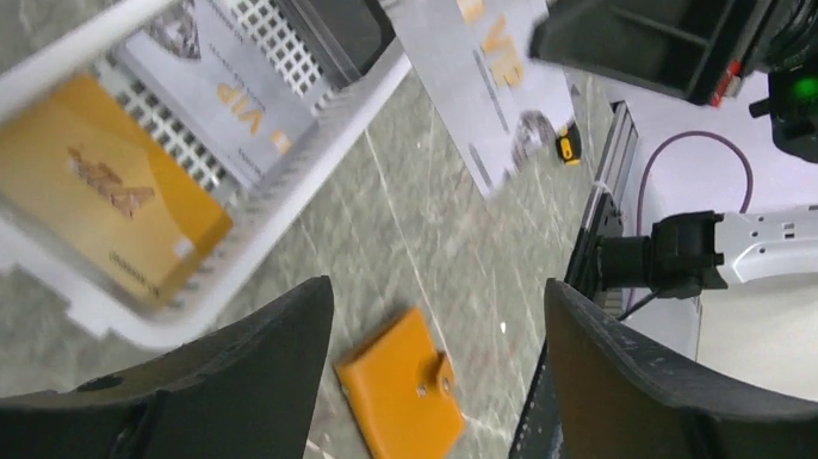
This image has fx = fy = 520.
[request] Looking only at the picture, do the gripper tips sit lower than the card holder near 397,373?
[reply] No
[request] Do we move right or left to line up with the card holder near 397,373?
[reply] Left
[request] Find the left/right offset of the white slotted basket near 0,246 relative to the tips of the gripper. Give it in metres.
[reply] Left by 0.137 metres
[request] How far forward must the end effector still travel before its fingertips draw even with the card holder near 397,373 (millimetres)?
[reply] 54 millimetres
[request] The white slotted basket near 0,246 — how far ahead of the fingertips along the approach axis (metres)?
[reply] 0.014 metres
